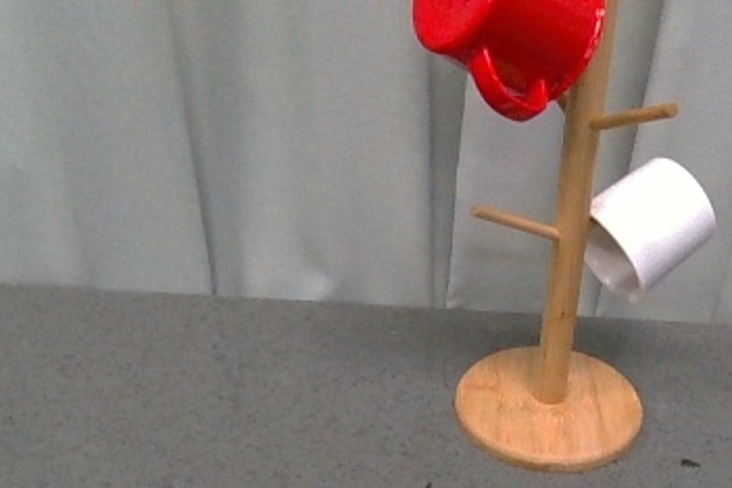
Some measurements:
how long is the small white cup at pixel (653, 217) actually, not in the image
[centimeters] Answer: About 8.9 centimetres.
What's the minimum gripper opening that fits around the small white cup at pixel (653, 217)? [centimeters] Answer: About 6.2 centimetres.
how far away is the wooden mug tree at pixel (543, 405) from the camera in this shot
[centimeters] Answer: About 56.8 centimetres.
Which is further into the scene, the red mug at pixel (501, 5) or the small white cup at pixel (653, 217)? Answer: The small white cup.
